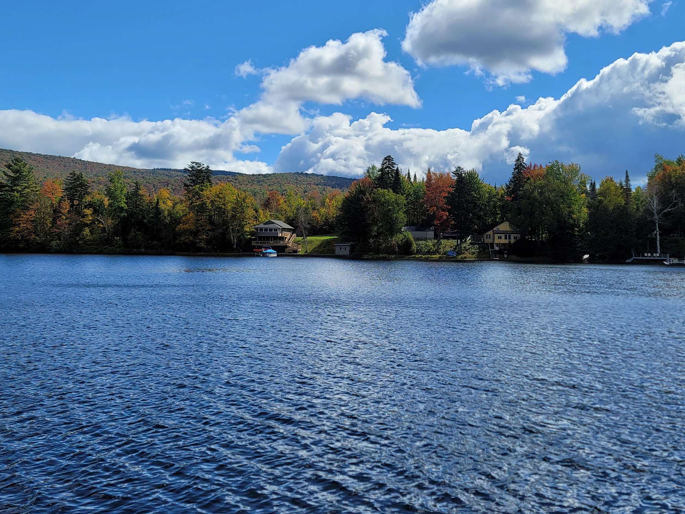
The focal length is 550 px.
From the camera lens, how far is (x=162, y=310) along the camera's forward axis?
51437 mm

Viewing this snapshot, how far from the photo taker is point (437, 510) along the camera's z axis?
45.9ft

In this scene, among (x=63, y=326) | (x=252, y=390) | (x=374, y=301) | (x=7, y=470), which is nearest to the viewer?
(x=7, y=470)

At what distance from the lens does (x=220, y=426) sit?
20.2 meters

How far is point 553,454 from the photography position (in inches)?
687

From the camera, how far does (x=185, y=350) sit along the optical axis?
3352 cm

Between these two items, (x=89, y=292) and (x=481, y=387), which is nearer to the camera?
(x=481, y=387)

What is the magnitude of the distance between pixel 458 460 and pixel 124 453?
33.8ft

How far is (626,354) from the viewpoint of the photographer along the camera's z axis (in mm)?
31971

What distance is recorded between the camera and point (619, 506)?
1408cm

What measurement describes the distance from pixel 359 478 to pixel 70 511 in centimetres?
727

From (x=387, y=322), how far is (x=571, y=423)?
24.9 m

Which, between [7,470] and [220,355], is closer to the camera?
[7,470]

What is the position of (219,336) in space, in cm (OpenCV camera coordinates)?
(-827, 538, 3817)

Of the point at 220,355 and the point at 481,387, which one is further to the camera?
the point at 220,355

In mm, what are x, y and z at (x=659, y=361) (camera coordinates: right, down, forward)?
(17619, 5782, 30228)

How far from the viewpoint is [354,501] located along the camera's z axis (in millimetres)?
14506

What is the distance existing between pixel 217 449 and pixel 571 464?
430 inches

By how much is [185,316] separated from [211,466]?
32.0 meters

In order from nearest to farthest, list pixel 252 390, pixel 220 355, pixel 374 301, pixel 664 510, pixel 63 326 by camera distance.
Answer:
pixel 664 510 → pixel 252 390 → pixel 220 355 → pixel 63 326 → pixel 374 301

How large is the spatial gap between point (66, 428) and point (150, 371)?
8.46 m

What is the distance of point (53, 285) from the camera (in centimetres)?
7279

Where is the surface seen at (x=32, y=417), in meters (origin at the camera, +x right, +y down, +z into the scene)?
(-11.25, 5.80, 21.02)
